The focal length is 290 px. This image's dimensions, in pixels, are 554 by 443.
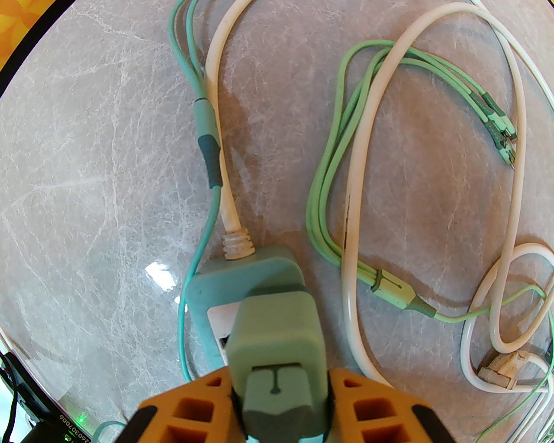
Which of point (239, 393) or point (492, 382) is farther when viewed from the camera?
point (492, 382)

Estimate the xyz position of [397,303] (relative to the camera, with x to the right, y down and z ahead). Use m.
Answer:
(0.060, 0.035, 0.133)

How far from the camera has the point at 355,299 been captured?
0.14m

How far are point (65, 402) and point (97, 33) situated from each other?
0.29 metres

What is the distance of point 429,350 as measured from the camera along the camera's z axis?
0.498 ft

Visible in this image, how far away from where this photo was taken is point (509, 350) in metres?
0.14

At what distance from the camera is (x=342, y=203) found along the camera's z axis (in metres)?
0.14

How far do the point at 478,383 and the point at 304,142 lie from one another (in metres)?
0.21

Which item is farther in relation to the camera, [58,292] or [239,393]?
[58,292]

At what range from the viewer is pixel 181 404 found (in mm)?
64

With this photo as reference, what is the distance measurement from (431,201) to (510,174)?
0.07 metres

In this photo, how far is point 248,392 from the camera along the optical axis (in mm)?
62

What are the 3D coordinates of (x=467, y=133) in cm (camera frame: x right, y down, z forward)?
(11.1, -5.8, 13.4)

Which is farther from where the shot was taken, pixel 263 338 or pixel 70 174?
pixel 70 174

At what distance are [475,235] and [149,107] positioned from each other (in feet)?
0.65

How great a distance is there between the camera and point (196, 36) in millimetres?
128

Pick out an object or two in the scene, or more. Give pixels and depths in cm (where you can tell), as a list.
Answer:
- grey marble-patterned tabletop [86, 181]: 13.8 cm
- thick cream cable [228, 207]
- sage-green square plastic plug [277, 341]: 6.8 cm
- teal plastic socket strip [196, 290]: 11.3 cm

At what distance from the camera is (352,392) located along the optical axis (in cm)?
7.0
